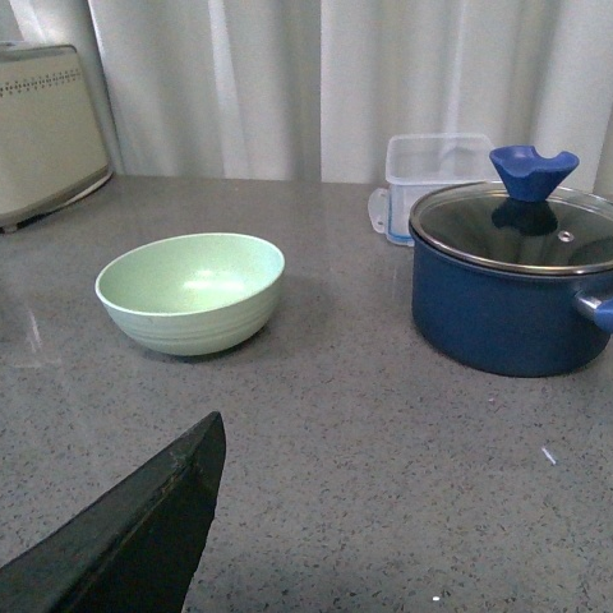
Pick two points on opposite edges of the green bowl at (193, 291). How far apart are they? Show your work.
True size ≈ 11.7 cm
Edges: (104, 305), (280, 285)
Size in the image = √((280 − 104)² + (305 − 285)²) = 177 px
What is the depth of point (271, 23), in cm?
65.2
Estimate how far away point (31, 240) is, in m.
0.565
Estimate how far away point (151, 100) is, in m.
0.710
